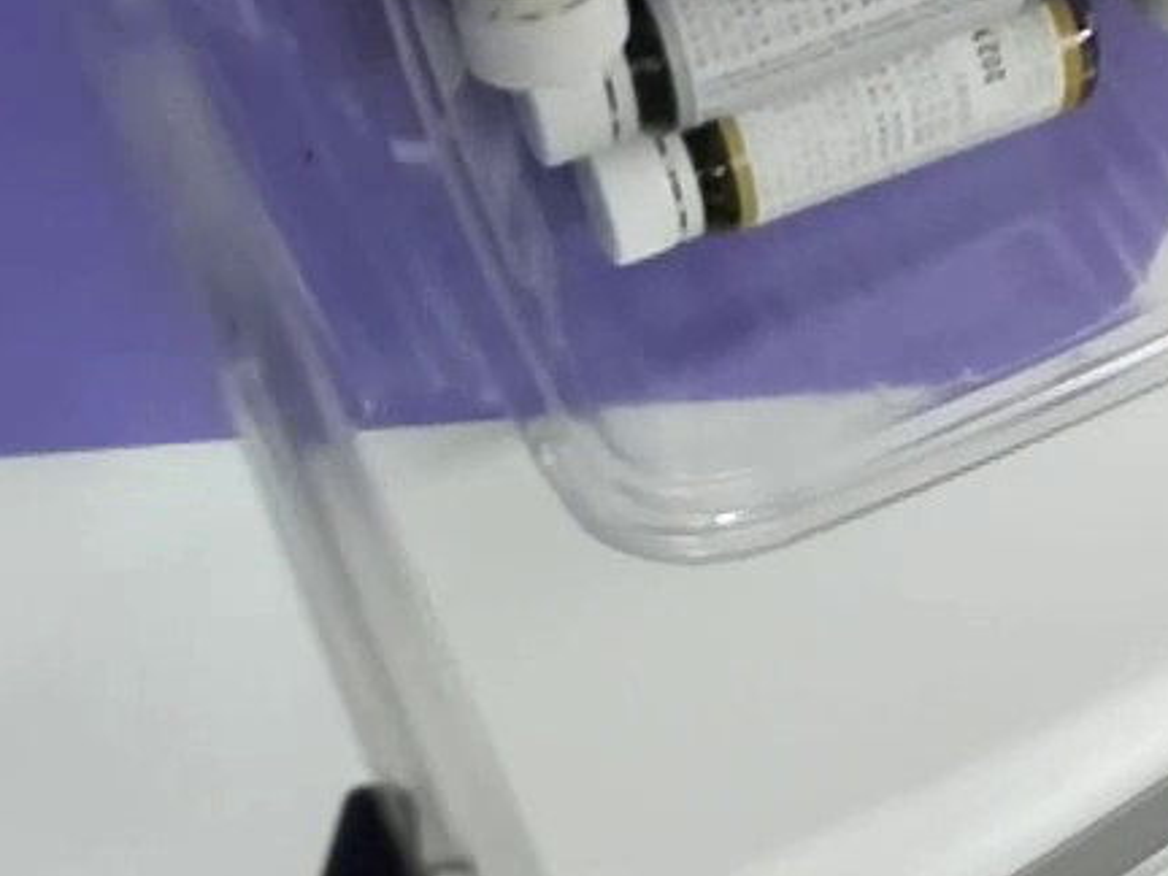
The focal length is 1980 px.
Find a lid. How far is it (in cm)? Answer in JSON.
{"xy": [533, 39], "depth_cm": 24.5}
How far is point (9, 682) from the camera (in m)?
0.365
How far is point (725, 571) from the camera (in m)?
0.419
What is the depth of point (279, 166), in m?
0.292
